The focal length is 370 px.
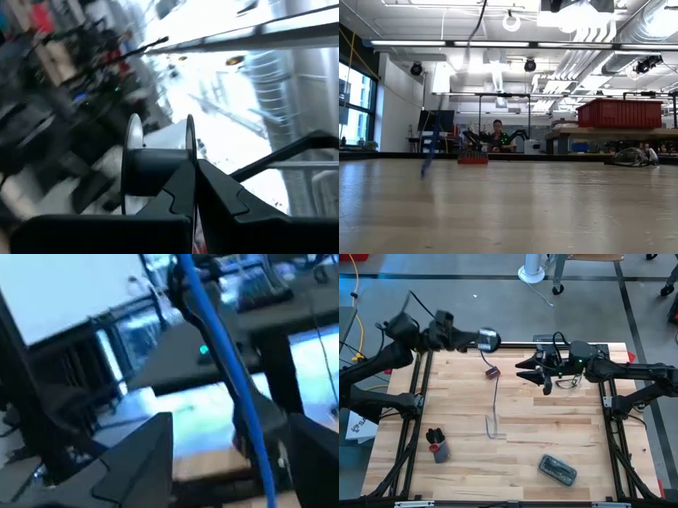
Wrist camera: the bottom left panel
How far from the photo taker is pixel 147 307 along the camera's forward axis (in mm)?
3267

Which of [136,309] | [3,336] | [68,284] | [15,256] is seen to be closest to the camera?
[3,336]

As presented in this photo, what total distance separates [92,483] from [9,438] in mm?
3420

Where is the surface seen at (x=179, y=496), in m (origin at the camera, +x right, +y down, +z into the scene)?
(0.019, 0.207, 0.667)

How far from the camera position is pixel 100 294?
2965mm

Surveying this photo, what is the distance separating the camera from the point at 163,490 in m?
0.09

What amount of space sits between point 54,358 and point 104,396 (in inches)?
23.48

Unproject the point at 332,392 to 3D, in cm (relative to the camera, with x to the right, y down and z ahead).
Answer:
(112.6, 7.8, 243.5)

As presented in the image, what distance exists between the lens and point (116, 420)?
3.19 meters

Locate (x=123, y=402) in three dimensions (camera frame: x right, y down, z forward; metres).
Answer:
(-0.425, 0.199, 3.508)

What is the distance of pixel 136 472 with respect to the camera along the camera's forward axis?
0.07 metres

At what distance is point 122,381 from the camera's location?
3.31m

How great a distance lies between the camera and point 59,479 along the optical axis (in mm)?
689

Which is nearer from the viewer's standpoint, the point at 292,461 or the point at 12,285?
the point at 292,461

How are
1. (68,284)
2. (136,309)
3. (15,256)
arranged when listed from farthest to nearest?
1. (136,309)
2. (68,284)
3. (15,256)

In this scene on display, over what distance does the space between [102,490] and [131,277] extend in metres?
3.22

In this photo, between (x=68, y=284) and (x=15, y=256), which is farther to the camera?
(x=68, y=284)

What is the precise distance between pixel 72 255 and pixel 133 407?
1.37 m

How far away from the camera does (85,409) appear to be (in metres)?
3.06

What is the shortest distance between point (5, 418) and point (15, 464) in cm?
122.0

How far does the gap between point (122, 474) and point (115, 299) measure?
3.10 meters

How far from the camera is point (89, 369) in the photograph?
3111mm

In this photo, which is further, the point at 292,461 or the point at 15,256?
the point at 15,256
